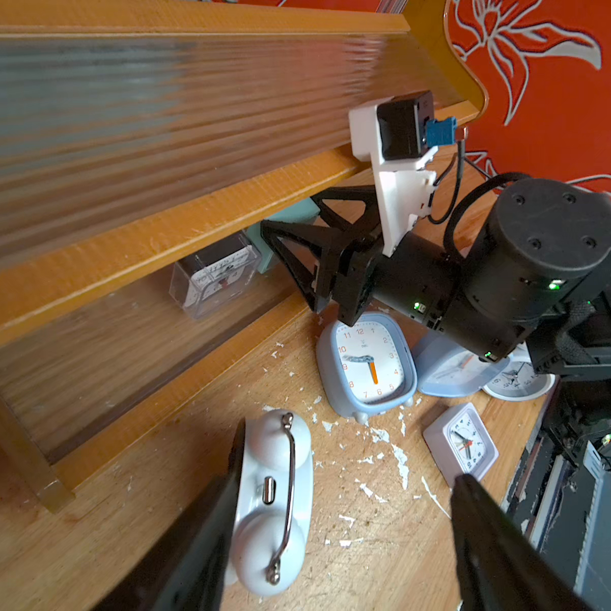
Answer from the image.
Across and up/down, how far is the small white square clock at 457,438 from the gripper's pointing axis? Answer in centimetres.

right: 12.3 centimetres / down: 19.5 centimetres

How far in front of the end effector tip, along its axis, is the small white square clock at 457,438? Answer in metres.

0.192 metres

